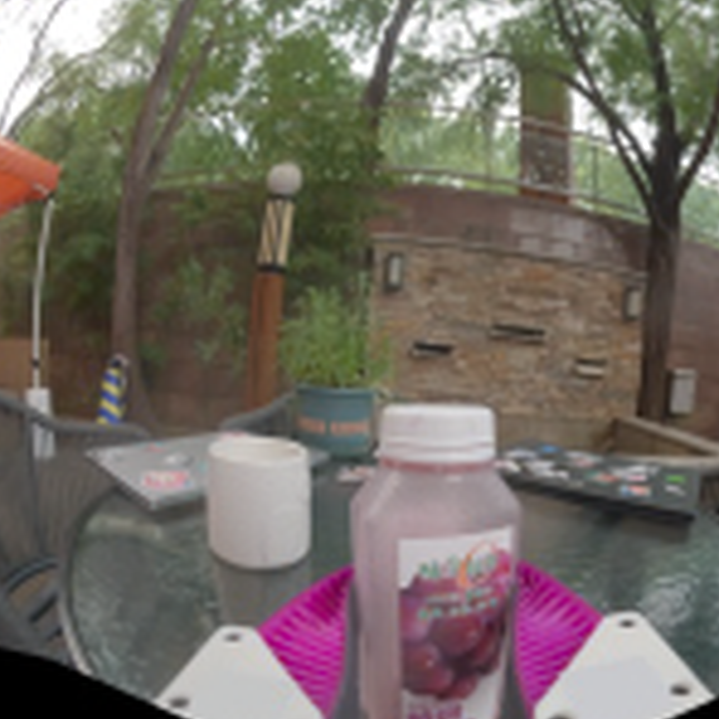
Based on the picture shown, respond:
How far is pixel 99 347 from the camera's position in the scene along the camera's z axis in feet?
10.67

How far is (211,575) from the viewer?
29.7 centimetres

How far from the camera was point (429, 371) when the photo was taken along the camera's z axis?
3.54 metres

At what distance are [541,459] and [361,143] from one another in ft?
9.90

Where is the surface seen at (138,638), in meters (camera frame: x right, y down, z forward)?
(-0.153, 0.170, 0.198)

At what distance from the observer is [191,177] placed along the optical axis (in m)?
3.21

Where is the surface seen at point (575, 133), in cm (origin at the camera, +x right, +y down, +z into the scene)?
(205.4, -237.0, 344.4)

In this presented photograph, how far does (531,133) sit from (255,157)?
2572 millimetres

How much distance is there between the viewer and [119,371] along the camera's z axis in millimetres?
2863

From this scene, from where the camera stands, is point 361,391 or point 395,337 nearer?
point 361,391

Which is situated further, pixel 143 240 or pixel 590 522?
pixel 143 240

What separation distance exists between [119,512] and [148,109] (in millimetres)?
3601

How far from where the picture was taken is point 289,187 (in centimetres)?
263.8

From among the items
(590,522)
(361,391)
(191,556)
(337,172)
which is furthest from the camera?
(337,172)

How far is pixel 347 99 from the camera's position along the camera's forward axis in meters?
3.07

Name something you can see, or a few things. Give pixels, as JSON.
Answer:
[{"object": "glass table", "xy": [663, 585]}]

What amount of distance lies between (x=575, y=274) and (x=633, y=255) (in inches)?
30.75

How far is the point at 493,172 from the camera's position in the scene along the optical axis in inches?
137.49
